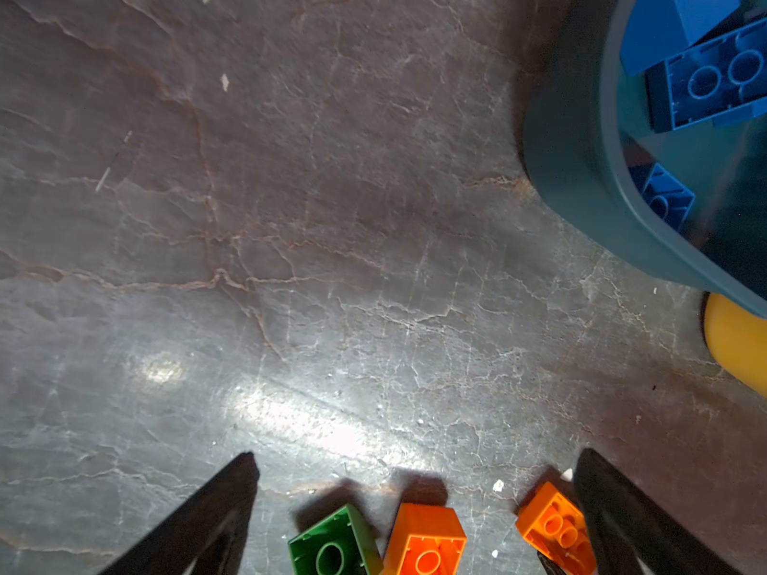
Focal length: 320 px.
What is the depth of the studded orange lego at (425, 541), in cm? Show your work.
Actual size ≈ 3.8 cm
Edges: (390, 538), (465, 546)
Size in the image = √((465 − 390)² + (546 − 538)²) = 75 px
Distance from the camera = focal length × actual size ÷ size in the image = 320 × 3.8 ÷ 75 = 16.2 cm
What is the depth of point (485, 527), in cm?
19.4
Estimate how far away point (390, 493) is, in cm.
17.4
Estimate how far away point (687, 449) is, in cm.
23.0
